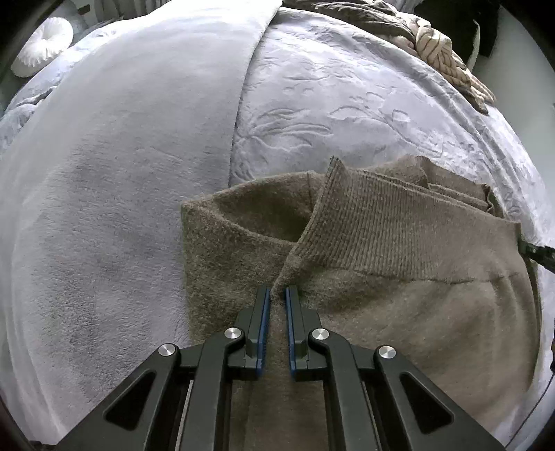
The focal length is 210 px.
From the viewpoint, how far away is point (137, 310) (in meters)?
0.100

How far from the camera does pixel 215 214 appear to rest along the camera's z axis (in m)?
0.123

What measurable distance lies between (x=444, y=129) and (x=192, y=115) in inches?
11.68

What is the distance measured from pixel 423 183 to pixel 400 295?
113 mm

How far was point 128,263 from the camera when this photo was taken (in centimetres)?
10.7

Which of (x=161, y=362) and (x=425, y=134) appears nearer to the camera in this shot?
(x=161, y=362)

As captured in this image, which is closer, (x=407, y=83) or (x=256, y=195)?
(x=256, y=195)

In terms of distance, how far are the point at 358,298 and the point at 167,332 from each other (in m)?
0.118

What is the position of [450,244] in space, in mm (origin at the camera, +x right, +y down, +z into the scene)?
(157, 8, 148)

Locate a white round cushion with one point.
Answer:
(43, 47)

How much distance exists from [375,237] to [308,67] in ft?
0.750

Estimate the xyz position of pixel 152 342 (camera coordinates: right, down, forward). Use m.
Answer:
(-0.072, 0.062, 0.097)

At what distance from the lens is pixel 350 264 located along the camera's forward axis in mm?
131

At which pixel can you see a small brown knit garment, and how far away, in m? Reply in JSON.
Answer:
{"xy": [398, 305], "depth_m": 0.126}

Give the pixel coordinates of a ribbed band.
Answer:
(381, 228)

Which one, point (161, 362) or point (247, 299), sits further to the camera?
point (247, 299)

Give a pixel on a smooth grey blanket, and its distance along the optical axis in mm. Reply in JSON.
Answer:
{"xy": [121, 173], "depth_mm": 118}

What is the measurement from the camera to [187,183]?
13.2cm

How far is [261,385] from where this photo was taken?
0.105 metres

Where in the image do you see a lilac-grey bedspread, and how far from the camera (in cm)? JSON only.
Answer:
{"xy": [347, 103], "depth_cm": 18.7}

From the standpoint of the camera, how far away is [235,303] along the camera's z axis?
115mm

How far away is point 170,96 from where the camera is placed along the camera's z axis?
14.5 centimetres
